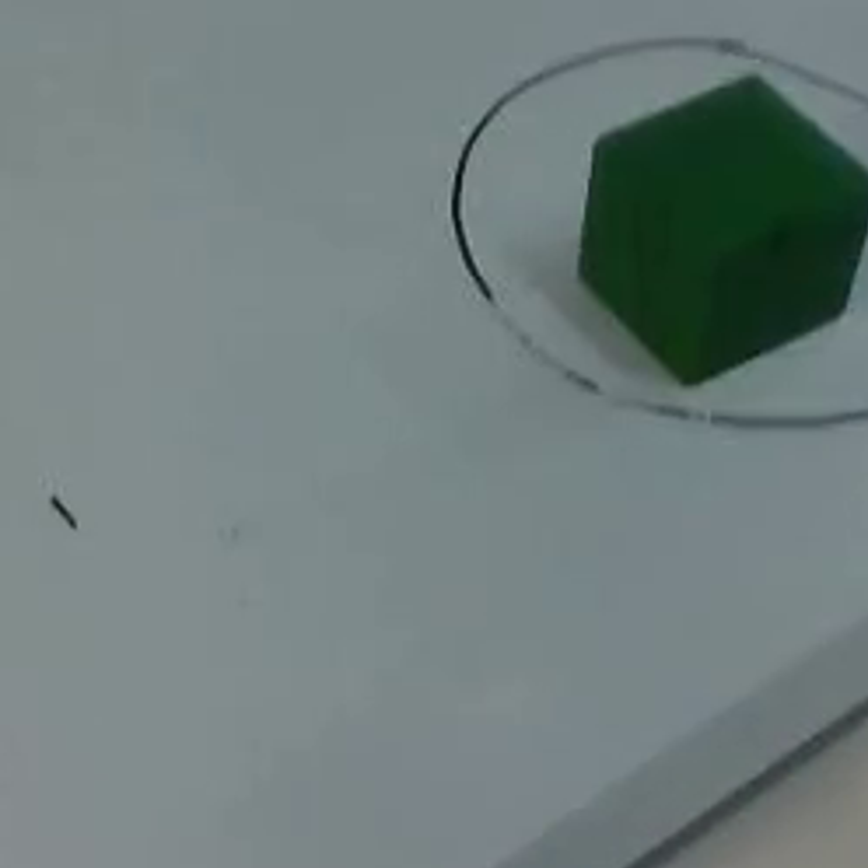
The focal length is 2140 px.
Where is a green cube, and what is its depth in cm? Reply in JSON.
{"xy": [726, 215], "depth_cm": 50.1}
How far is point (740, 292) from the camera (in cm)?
51.0
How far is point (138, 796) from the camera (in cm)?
45.6
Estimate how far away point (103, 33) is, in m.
0.635
